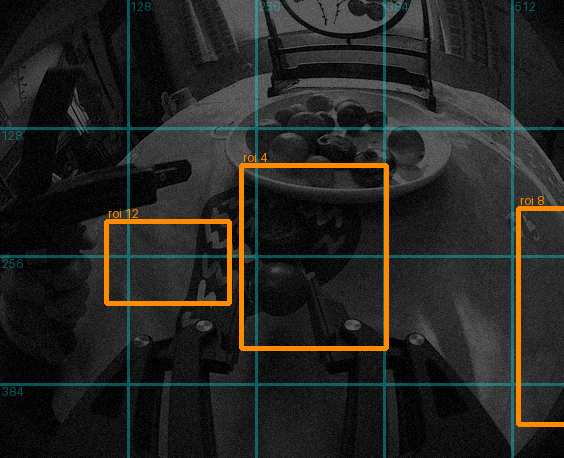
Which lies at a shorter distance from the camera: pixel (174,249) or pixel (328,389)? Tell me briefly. Closer: pixel (328,389)
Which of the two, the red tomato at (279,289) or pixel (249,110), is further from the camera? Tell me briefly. Pixel (249,110) lies farther out.
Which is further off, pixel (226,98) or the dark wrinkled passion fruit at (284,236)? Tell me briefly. It's pixel (226,98).
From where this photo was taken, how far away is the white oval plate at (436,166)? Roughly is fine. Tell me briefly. 0.15 m.
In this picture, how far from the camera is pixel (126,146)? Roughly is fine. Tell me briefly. Estimated at 1.47 m.
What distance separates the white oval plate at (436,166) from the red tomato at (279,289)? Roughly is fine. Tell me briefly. The distance is about 0.16 m.
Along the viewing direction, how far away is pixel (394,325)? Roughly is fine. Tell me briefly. Maybe 0.11 m.
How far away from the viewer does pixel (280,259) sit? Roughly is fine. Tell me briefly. It's roughly 0.14 m from the lens.
